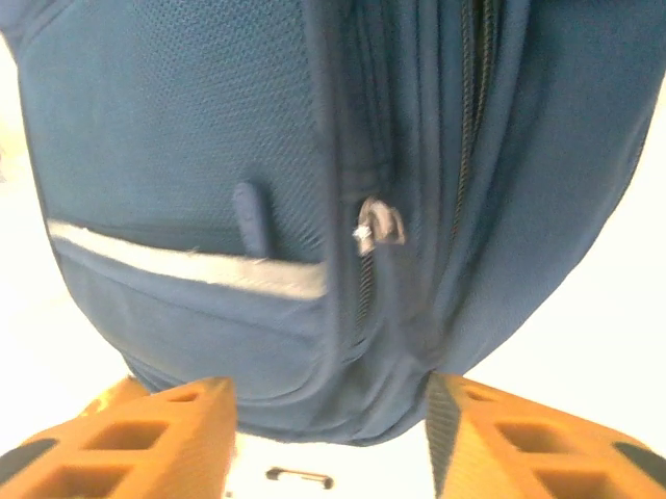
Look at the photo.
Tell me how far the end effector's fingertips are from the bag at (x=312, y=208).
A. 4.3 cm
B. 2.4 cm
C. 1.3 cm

A.

